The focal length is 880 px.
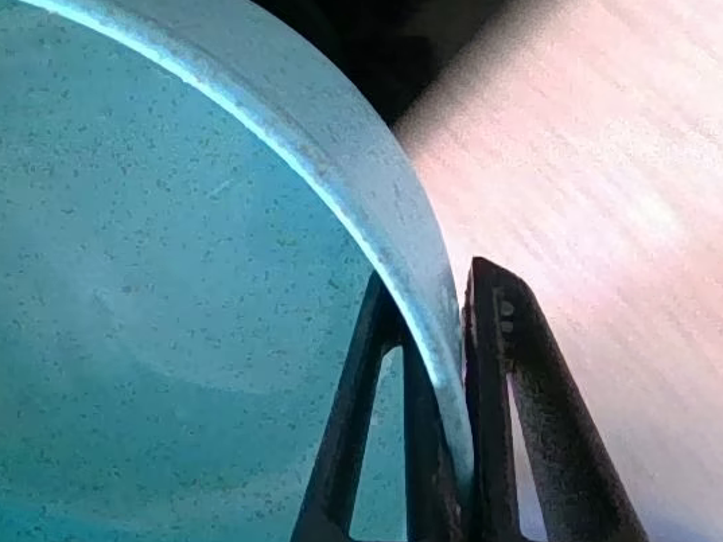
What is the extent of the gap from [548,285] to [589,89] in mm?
49

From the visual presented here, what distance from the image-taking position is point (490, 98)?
201 mm

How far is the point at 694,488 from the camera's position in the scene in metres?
0.248

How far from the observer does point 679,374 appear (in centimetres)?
23.5

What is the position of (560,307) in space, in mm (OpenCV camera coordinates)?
(51, 9, 225)

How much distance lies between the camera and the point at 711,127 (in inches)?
8.35

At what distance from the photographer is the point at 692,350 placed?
23.3cm

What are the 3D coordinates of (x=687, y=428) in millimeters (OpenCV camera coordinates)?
(90, 44, 241)

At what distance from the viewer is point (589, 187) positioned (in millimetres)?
213

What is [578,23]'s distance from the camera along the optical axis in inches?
7.81

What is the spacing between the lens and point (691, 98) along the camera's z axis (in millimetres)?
209

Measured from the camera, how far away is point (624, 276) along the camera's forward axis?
0.730 ft

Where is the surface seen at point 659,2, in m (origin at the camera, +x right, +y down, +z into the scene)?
(0.066, -0.060, 0.199)

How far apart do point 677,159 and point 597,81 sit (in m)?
0.030
